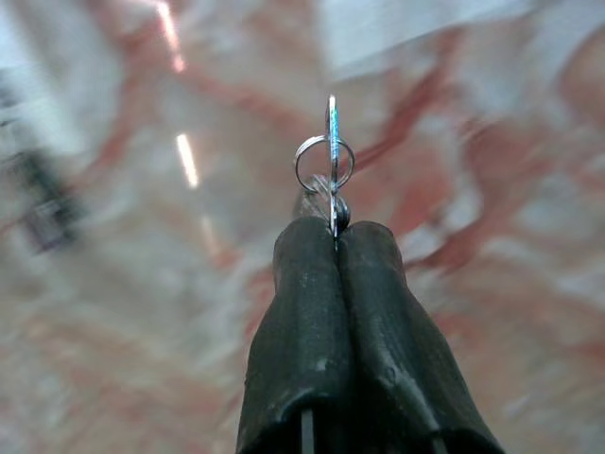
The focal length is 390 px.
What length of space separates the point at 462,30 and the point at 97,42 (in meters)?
0.23

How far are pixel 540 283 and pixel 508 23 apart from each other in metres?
0.16

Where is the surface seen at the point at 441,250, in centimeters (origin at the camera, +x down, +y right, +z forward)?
(1.4, 8.7, 25.3)

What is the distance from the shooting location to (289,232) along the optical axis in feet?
0.30

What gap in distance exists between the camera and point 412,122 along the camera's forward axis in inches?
8.80

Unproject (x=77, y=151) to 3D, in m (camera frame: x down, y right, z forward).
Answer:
(-0.060, -0.181, 0.292)

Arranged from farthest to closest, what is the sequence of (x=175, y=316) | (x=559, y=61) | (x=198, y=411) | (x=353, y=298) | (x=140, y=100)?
(x=198, y=411) > (x=175, y=316) > (x=140, y=100) > (x=559, y=61) > (x=353, y=298)

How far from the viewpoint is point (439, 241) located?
251 millimetres

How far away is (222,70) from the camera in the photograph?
0.24 meters

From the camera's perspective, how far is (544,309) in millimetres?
254

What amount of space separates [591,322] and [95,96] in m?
0.37

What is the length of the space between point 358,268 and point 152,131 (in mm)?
243

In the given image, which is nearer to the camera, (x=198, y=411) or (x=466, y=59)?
(x=466, y=59)

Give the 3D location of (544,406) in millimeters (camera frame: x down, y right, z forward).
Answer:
(134, 176, 287)

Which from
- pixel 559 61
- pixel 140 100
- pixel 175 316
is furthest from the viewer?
pixel 175 316

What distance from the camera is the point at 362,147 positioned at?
23.7cm

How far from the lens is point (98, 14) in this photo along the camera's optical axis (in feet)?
0.79

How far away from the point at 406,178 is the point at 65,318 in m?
0.37

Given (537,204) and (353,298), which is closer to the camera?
(353,298)

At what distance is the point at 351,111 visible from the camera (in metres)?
0.23

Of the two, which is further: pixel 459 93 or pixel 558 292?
pixel 558 292

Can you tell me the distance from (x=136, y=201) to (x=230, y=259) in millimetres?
87

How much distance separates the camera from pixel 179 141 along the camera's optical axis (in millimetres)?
267
